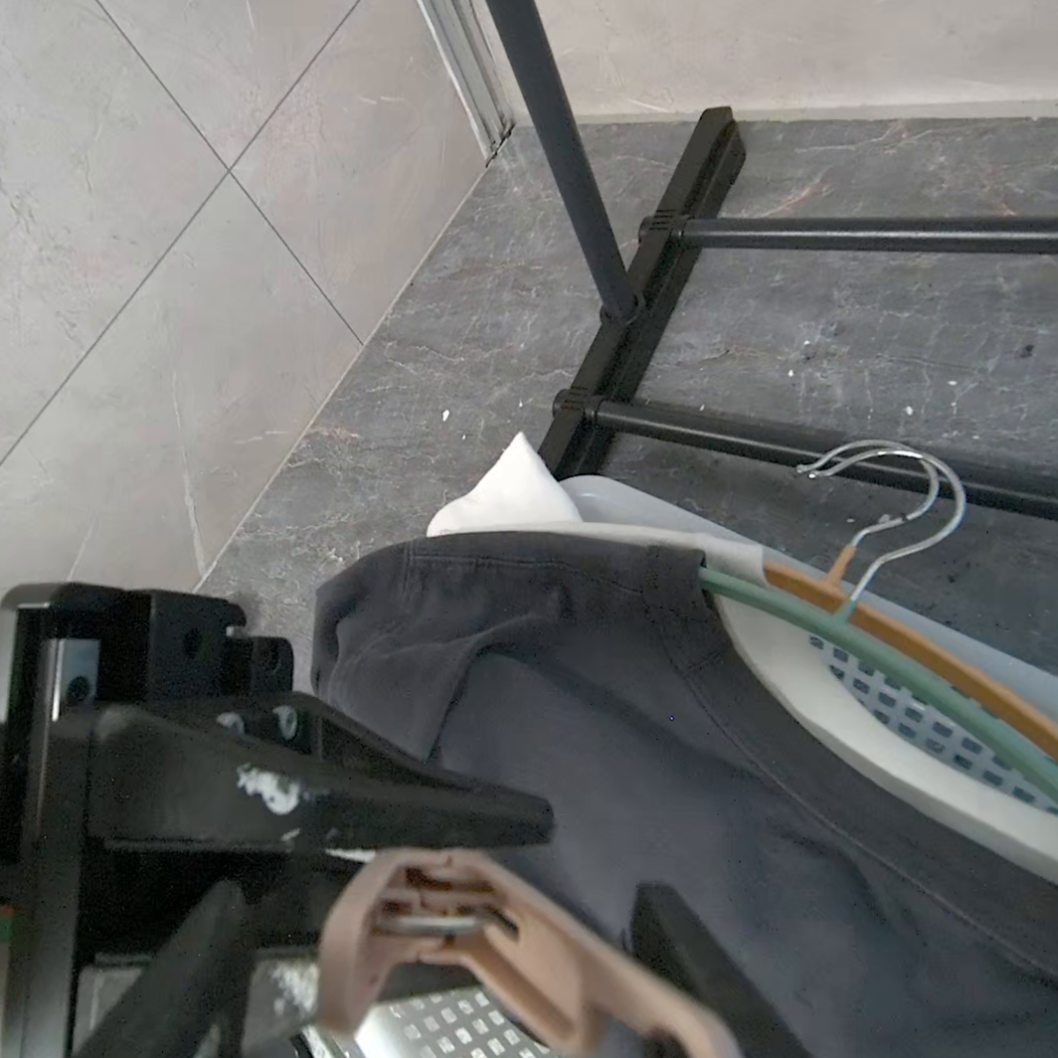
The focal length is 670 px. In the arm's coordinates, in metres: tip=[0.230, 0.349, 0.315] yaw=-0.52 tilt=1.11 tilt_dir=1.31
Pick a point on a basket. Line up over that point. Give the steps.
Basket: at (895, 712)
Spot straight below the gripper: (479, 918)
Offset right in the picture ~ 0.084 m
Offset up in the picture ~ 0.073 m
Picture right, in the arm's axes = (cos(yaw), sin(yaw)) = (cos(-0.52), sin(-0.52)) = (0.868, -0.497)
Picture up, in the arm's axes = (-sin(yaw), cos(yaw)) = (0.497, 0.868)
Move = offset right * picture right + offset up * picture up = 0.084 * (0.868, -0.497) + 0.073 * (0.497, 0.868) = (0.109, 0.022) m
New position = tip + move = (0.230, 0.349) + (0.109, 0.022) = (0.339, 0.371) m
Length of the move = sqrt(0.109**2 + 0.022**2) = 0.111 m
Lined up already (within 0.02 m)? 0.111 >= 0.02, so no
